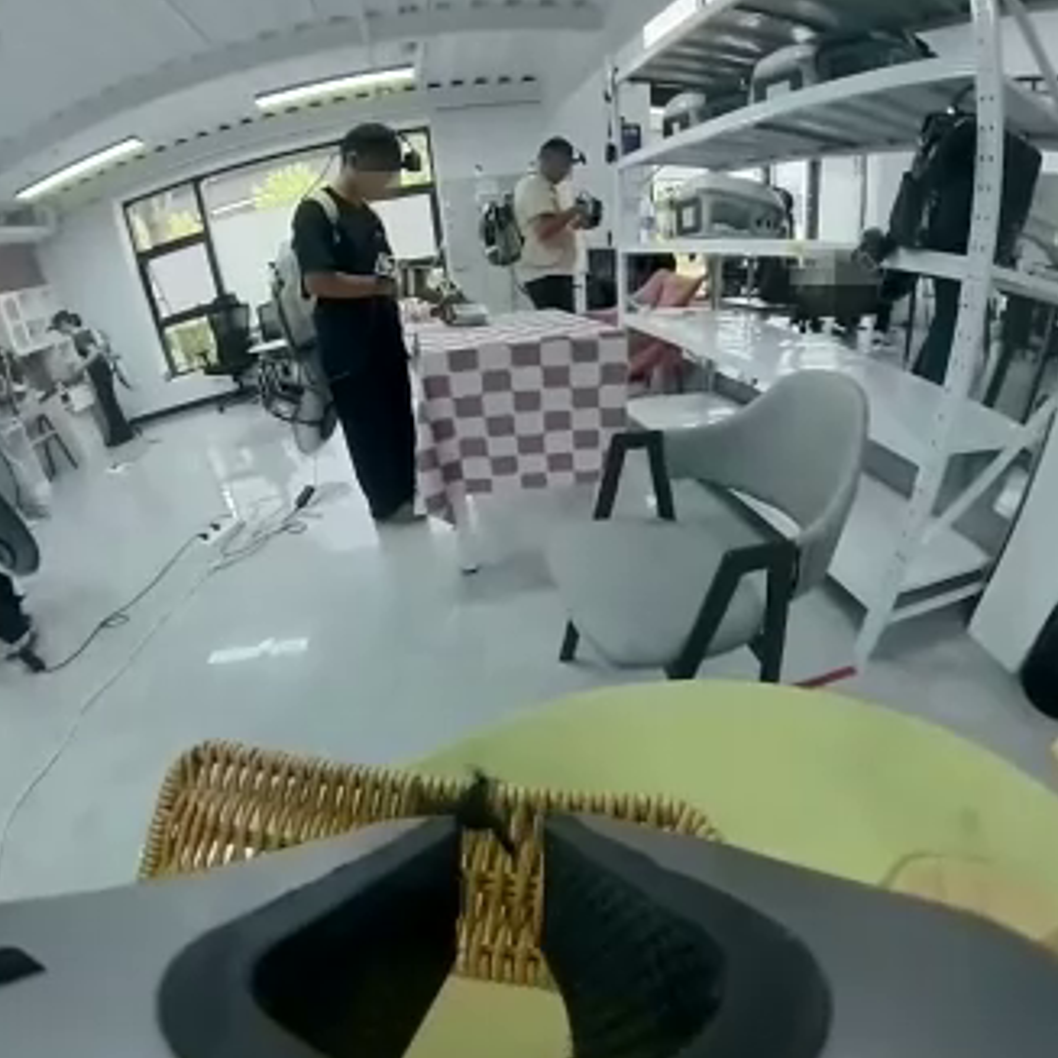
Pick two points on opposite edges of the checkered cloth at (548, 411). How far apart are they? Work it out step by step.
Actual span ≈ 63.9 cm
Opposite edges: (420, 416), (627, 409)
Span in pixels = sqrt((627 - 420)^2 + (416 - 409)^2) = 207 px
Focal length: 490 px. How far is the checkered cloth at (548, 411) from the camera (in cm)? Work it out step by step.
Distance from the camera = focal length * actual span / span in pixels = 490 * 63.9 / 207 = 151.3 cm
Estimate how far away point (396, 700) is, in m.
1.325
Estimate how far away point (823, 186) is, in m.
4.854
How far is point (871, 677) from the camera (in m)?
1.184
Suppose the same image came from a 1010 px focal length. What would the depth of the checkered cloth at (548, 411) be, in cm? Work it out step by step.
Distance from the camera = focal length * actual span / span in pixels = 1010 * 63.9 / 207 = 311.8 cm
